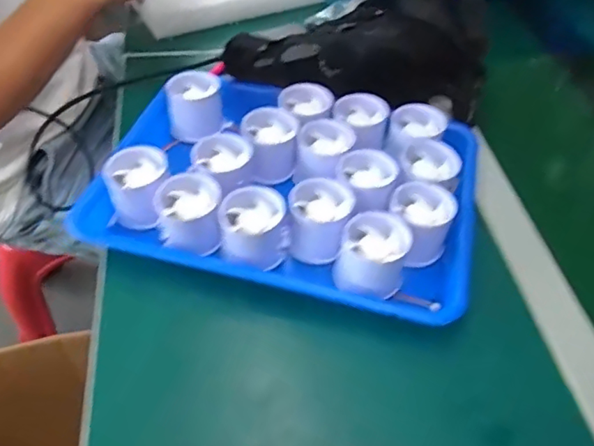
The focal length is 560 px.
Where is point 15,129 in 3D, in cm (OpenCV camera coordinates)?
(-35.5, -11.8, 70.2)

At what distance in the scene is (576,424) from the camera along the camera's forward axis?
1.239 ft

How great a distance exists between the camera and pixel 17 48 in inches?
21.05

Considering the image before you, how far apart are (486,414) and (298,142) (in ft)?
0.919

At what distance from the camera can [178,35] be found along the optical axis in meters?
0.708

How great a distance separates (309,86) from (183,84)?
0.129 meters

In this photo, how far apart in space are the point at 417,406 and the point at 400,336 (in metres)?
0.056

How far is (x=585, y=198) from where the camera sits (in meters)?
1.010

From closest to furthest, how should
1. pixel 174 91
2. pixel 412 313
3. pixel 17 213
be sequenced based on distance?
pixel 412 313 → pixel 174 91 → pixel 17 213

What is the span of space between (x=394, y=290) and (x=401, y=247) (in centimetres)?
4.1

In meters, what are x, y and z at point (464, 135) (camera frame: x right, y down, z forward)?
(0.166, -0.087, 0.551)

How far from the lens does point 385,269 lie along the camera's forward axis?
44.0 centimetres

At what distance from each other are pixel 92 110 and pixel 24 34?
0.238m

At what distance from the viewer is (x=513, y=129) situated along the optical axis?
1.379m

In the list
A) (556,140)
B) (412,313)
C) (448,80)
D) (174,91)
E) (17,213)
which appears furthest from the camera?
(556,140)

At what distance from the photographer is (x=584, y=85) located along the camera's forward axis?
4.115ft

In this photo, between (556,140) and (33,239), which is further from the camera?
(556,140)

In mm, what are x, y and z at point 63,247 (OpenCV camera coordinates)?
(-344, 36, 821)

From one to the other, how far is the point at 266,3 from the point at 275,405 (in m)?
0.548

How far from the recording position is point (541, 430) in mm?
375

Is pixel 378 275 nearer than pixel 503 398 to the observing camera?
No

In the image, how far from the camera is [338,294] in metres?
0.446

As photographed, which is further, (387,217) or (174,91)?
(174,91)
